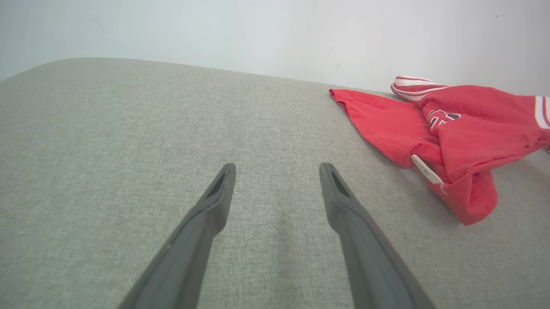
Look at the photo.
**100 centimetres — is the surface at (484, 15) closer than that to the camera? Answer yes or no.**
yes

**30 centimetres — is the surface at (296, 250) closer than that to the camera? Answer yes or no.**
yes

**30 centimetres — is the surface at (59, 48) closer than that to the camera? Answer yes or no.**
no

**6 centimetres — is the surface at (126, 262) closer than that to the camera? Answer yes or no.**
no

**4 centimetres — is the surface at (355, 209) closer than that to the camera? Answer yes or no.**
no

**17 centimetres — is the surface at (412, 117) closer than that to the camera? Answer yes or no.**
no

